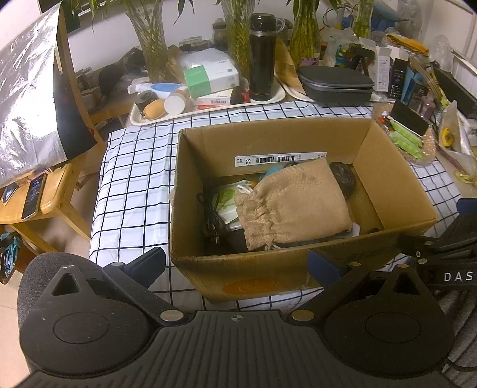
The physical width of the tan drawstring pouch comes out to 8.4 cm.
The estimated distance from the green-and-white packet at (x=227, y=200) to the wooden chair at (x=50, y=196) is 52.8 cm.
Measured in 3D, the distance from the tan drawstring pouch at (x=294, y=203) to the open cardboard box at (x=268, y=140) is 8.6 cm.
